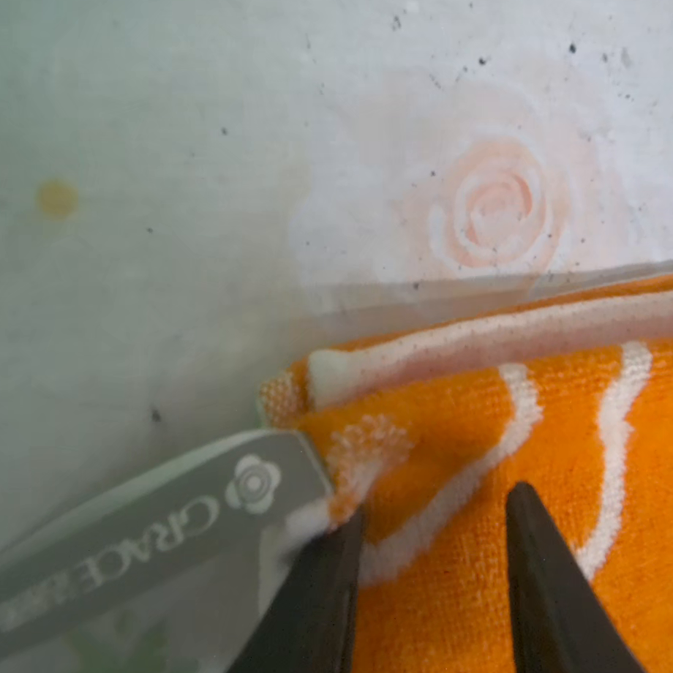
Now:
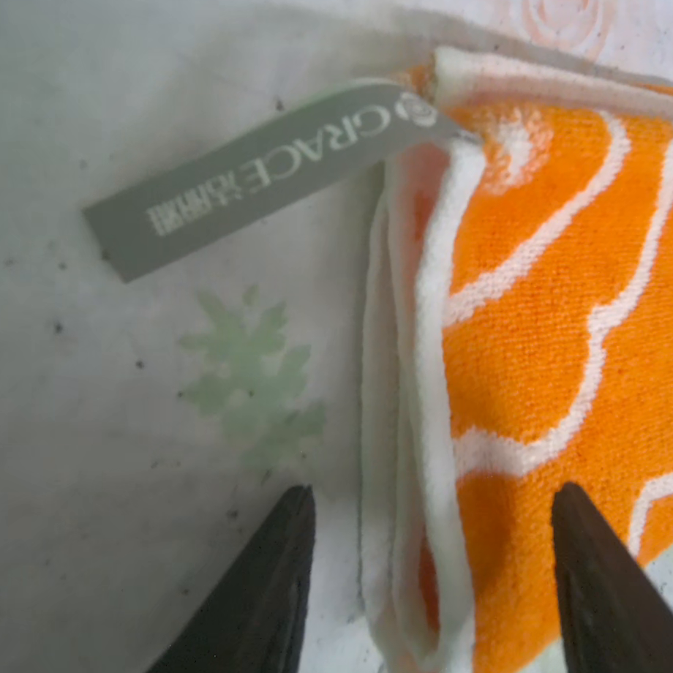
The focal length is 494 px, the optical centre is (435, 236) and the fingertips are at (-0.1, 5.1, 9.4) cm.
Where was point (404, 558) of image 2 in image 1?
out of view
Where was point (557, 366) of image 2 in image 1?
[495, 658]
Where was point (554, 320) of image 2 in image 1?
[483, 601]
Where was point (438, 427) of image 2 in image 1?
out of view
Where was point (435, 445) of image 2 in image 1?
out of view
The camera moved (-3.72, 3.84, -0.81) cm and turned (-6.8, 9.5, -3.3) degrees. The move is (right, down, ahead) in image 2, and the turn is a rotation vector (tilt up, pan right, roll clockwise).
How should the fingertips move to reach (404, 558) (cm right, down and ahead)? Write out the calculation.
In image 1: out of view, so can't triangulate
Depth ≈ 9.8 cm
Right of the camera ≈ -0.6 cm
Down from the camera ≈ 6.0 cm
Offset = (right, down, depth) - fingertips = (-0.6, 6.0, 9.8) - (-0.1, 5.1, 9.4) = (-0.5, 0.9, 0.4) cm
Between the fingers? maybe
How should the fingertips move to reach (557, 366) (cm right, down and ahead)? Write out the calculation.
In image 1: (495, 658)
Lens distortion: small
Without the rotation = (495, 658) rotated by (6.8, -9.5, 3.3) degrees = (390, 565)
Disparity in y = 565 - 366 = 199 px
Pixels from centre = 565 - 236 = 329 px
Depth = (focal length × move down - pixels from centre × move ahead) / disparity = (494 × 3.84 - 329 × (-0.81)) / 199 = (1896.96 - (-266.49)) / 199 = 2163.45 / 199 = 10.9 cm
Right of the camera ≈ 2.7 cm
Down from the camera ≈ 2.7 cm
Offset = (right, down, depth) - fingertips = (2.7, 2.7, 10.9) - (-0.1, 5.1, 9.4) = (2.8, -2.4, 1.5) cm
Between the fingers? no
